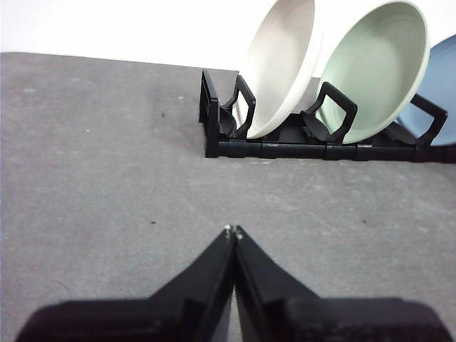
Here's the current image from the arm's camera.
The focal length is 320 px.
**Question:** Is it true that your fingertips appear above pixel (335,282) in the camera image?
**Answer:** yes

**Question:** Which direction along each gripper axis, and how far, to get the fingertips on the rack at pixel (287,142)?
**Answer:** right 7.3 cm, down 4.4 cm and forward 30.9 cm

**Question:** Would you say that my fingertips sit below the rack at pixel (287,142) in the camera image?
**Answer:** yes

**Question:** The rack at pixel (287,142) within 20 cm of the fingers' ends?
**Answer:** no

